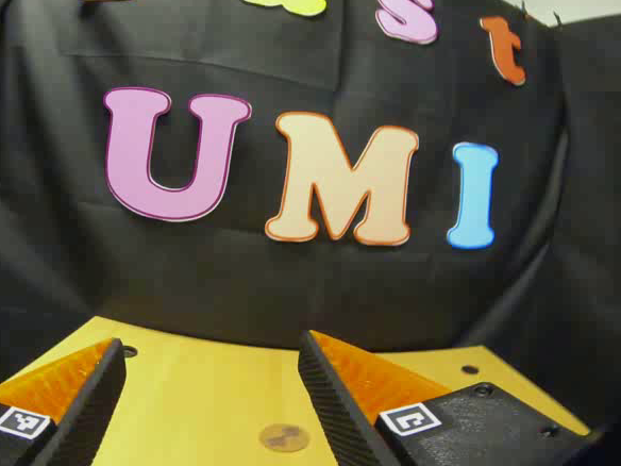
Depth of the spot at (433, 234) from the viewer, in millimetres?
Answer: Depth: 853 millimetres.
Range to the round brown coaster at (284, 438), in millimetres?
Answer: Somewhere near 477 millimetres.
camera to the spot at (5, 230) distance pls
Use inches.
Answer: Depth: 21.6 inches.
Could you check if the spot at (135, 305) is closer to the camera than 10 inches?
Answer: no
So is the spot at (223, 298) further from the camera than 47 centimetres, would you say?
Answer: yes
